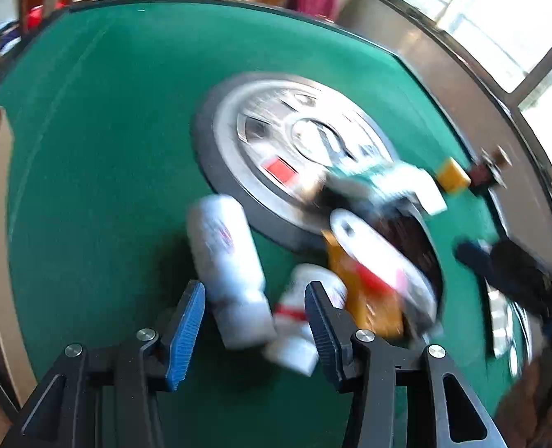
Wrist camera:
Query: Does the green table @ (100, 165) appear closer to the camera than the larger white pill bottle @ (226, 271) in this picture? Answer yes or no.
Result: No
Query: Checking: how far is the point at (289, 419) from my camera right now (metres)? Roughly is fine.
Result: 0.13 m
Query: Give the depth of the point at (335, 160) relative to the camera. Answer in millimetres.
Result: 235 mm
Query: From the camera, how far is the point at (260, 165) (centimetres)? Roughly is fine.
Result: 20 cm
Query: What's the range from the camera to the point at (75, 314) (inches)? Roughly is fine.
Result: 4 in
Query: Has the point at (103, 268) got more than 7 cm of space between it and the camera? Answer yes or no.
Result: Yes
